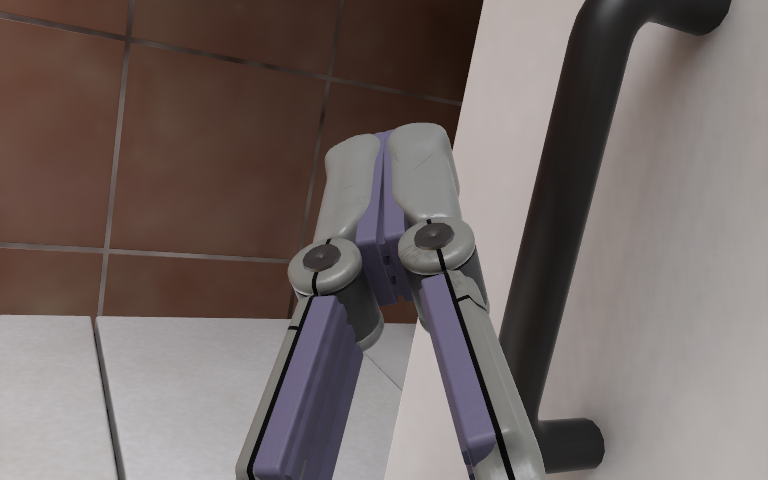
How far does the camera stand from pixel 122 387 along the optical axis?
1.902 feet

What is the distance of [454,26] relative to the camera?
3.253 feet

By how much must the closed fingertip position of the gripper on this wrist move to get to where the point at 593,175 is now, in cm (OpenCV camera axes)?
(4.3, -0.7, 1.6)

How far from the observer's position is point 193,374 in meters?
0.628

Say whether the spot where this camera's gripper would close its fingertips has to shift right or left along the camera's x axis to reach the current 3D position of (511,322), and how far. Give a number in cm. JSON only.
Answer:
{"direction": "right", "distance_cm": 2.7}

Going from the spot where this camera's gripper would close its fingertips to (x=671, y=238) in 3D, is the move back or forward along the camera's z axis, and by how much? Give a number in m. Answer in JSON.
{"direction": "forward", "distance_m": 0.029}

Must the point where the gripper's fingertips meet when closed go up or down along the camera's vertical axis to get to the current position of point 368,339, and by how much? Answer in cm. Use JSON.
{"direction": "down", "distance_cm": 2.3}

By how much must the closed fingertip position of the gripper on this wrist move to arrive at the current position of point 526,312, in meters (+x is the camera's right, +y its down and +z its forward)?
(0.030, 0.023, 0.022)

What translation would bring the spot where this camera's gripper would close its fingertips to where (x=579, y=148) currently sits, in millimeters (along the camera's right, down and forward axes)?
(39, -13, 14)

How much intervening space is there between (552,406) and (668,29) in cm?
10.2

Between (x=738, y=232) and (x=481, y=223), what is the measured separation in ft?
0.302

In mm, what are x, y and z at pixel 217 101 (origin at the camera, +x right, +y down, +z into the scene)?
(-213, -177, 875)

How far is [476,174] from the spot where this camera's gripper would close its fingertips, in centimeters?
10.6

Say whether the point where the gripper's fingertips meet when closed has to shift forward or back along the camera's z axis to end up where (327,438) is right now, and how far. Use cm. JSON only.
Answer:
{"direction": "back", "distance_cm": 3.8}

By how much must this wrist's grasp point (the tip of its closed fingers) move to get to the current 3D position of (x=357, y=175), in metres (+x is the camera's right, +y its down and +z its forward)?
(-0.006, -0.005, -0.005)

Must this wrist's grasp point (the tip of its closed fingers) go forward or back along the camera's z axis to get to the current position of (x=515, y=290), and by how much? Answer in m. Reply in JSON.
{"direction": "forward", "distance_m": 0.024}

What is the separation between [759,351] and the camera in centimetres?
13.8

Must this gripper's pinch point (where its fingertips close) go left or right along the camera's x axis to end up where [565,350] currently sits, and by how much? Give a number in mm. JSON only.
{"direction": "right", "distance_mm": 48}

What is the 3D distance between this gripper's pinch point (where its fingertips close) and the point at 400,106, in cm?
88.0

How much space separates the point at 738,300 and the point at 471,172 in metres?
0.106
